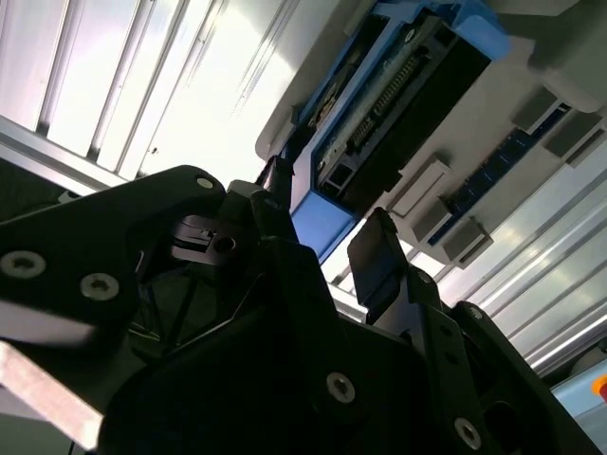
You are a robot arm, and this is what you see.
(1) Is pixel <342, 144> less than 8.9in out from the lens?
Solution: yes
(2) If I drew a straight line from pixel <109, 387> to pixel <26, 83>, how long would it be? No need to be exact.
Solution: Close to 12in.
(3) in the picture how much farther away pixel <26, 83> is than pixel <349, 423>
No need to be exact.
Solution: 8in.
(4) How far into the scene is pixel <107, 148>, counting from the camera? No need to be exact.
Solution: Around 12in.
